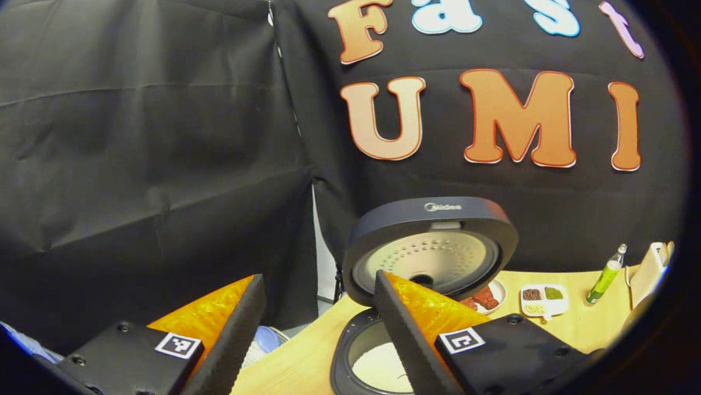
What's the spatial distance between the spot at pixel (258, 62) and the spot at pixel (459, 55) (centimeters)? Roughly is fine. 80
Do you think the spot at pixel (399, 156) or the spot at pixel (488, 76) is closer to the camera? spot at pixel (488, 76)
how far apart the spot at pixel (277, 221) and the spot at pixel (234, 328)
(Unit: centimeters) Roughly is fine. 93
